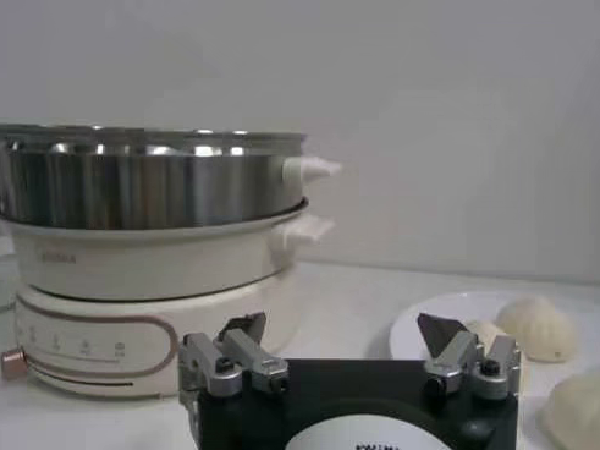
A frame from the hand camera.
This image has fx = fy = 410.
Please tell me the depth of the spot at (574, 193) as seen from the camera. Use millimetres. A rough figure will do.
=> 585 mm
Depth to the spot at (161, 199), please. Use millimetres. A rough figure will do.
=> 295 mm
The spot at (119, 162) — depth? Use millimetres. A rough figure will do.
=> 285 mm
Please tell me the depth of the spot at (282, 80) as seen from the camera. Use millimetres. A rough figure will do.
=> 667 mm
Answer this for the image: the spot at (60, 162) closer to the camera than the spot at (40, 345)? True or false?
=> true
So is the spot at (142, 257) further from the camera than 130 mm, would you say? True or false?
=> true
